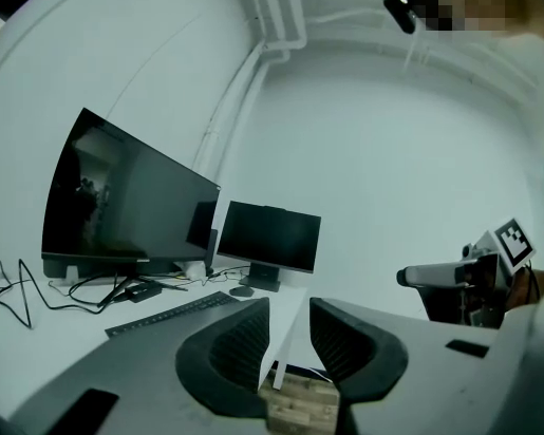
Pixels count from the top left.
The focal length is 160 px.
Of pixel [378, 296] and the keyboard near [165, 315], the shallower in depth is the keyboard near [165, 315].
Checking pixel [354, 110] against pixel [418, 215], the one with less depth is pixel [418, 215].
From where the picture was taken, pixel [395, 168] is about one hundred centimetres away.
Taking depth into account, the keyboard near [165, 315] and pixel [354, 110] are one hundred eighty-one centimetres apart.
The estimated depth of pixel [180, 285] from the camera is fifty-eight centimetres.
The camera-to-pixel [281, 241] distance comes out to eighty-five centimetres.
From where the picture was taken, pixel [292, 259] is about eighty-two centimetres away.
